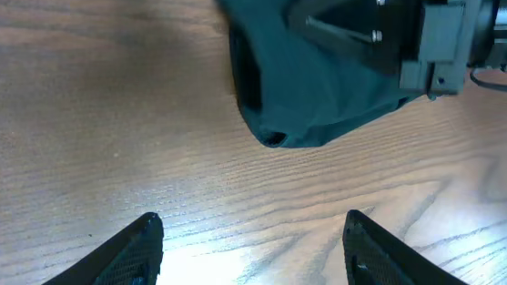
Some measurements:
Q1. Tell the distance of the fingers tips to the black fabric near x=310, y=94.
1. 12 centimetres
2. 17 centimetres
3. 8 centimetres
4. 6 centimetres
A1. 2

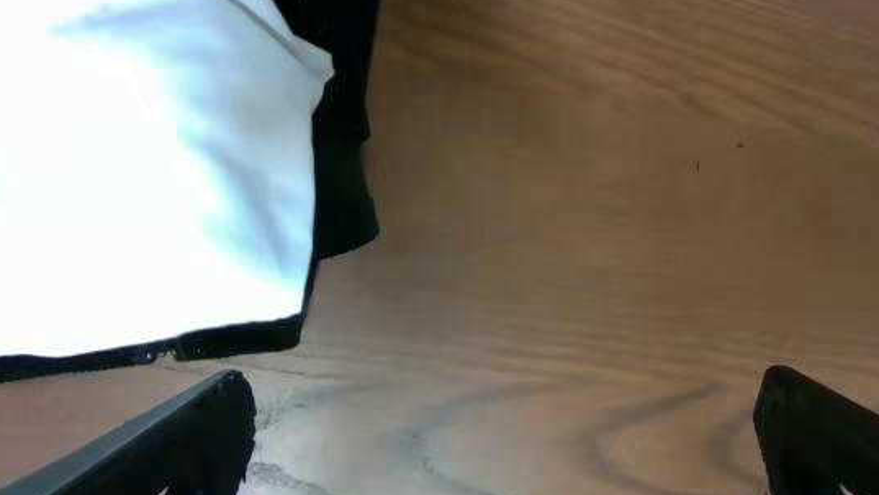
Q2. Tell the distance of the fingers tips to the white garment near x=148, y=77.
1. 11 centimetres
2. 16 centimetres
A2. 2

